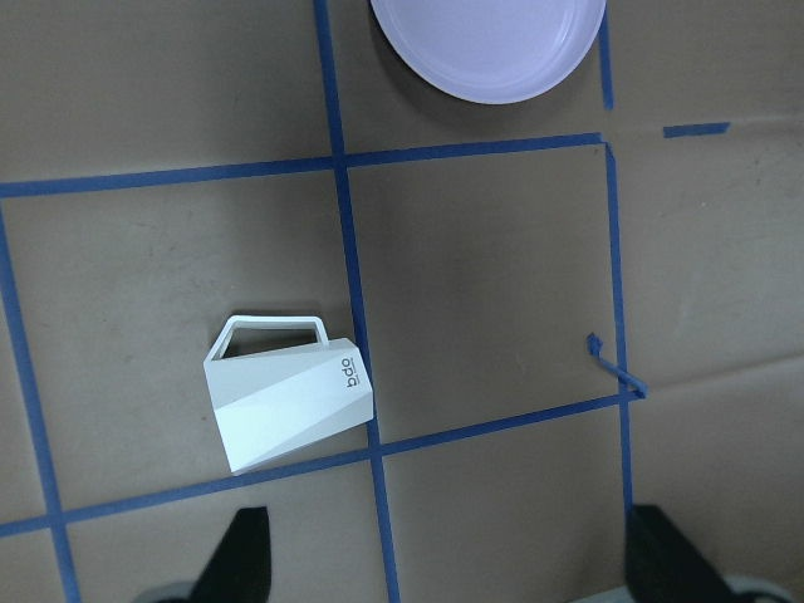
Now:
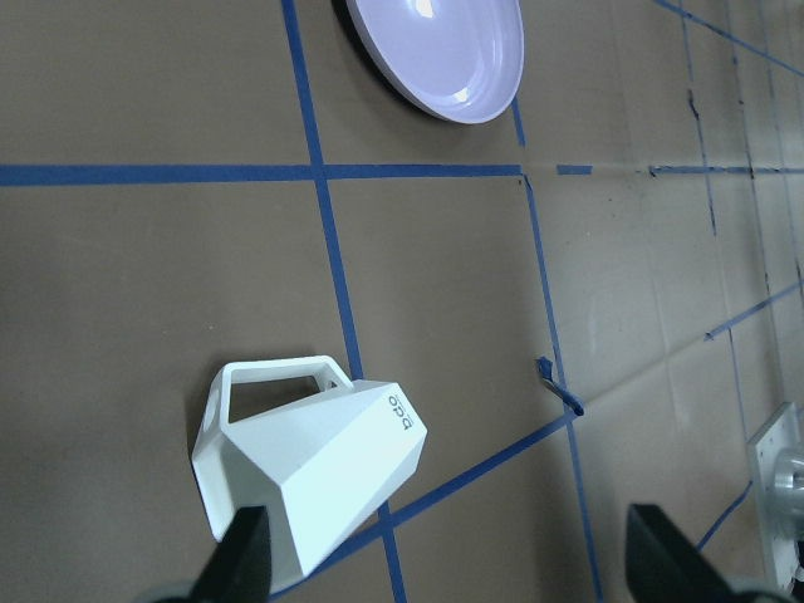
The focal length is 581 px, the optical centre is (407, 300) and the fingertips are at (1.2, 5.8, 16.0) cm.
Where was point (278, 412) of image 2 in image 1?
[252, 357]
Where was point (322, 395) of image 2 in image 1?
[300, 347]
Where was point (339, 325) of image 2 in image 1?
[347, 291]
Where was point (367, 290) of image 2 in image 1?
[379, 263]
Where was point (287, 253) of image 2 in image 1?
[302, 231]
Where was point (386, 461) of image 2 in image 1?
[319, 408]
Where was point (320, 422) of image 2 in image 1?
[272, 370]
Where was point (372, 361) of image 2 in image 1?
[377, 322]
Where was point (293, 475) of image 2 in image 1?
[228, 405]
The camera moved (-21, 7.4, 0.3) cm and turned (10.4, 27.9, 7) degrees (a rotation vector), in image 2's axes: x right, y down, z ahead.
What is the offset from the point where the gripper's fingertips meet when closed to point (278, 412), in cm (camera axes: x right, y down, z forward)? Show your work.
Match in image 1: (252, 357)
Lens distortion: small
With the camera's turn undone = (252, 357) rotated by (-10.4, -27.9, -7) degrees = (-130, 554)
Disparity in x = -130 - 278 = -408 px
Pixels from centre = -130 - 407 = -537 px
Depth = (focal length · move right - pixels from centre · move ahead) / disparity = (581 · (-21) - (-537) · 0.3) / (-408) = (-12201 - (-161.1)) / (-408) = -12039.9 / (-408) = 29.5 cm
Right of the camera = (x - centre x) · depth / focal length = (278 - 407) · 29.5 / 581 = -6.5 cm
Down from the camera = (y - centre y) · depth / focal length = (412 - 300) · 29.5 / 581 = 5.7 cm
From the fingertips = (right, down, depth) - fingertips = (-6.5, 5.7, 29.5) - (1.2, 5.8, 16.0) = (-7.7, -0.1, 13.5) cm
Would the fingertips close on that exact spot? no
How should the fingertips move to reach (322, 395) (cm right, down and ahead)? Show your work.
Match in image 1: (300, 347)
Lens distortion: small
With the camera's turn undone = (300, 347) rotated by (-10.4, -27.9, -7) degrees = (-48, 523)
Disparity in x = -48 - 322 = -370 px
Pixels from centre = -48 - 407 = -455 px
Depth = (focal length · move right - pixels from centre · move ahead) / disparity = (581 · (-21) - (-455) · 0.3) / (-370) = (-12201 - (-136.5)) / (-370) = -12064.5 / (-370) = 32.6 cm
Right of the camera = (x - centre x) · depth / focal length = (322 - 407) · 32.6 / 581 = -4.8 cm
Down from the camera = (y - centre y) · depth / focal length = (395 - 300) · 32.6 / 581 = 5.3 cm
From the fingertips = (right, down, depth) - fingertips = (-4.8, 5.3, 32.6) - (1.2, 5.8, 16.0) = (-6.0, -0.5, 16.6) cm
Would the fingertips close on that exact spot? no
